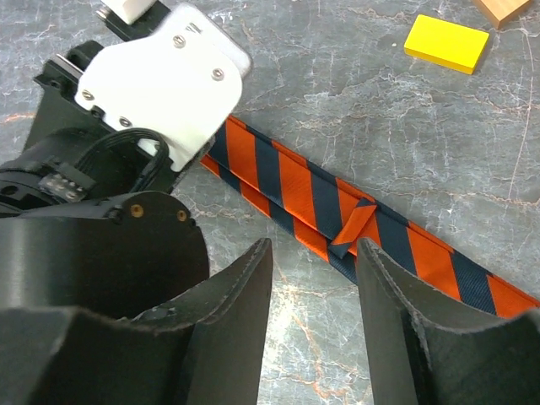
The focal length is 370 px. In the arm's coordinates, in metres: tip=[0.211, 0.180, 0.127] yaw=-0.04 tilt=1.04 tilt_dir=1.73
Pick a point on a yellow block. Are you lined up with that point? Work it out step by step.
Yellow block: pixel (445, 42)
Going straight down, the gripper lands at: (367, 246)
Offset right in the image ≈ 0.059 m
Offset up in the image ≈ 0.136 m
Image right, in the arm's axes = (cos(yaw), sin(yaw)) = (cos(-0.04), sin(-0.04)) = (0.999, -0.040)
Image up, in the arm's axes = (-sin(yaw), cos(yaw)) = (0.040, 0.999)
Move = offset right × image right + offset up × image up = 0.059 × (0.999, -0.040) + 0.136 × (0.040, 0.999) = (0.064, 0.134) m
Target = tip + move = (0.211, 0.180) + (0.064, 0.134) = (0.275, 0.314) m
Distance to move = √(0.064² + 0.134²) = 0.148 m
Lined up (within 0.02 m)? 0.148 ≥ 0.02, so no
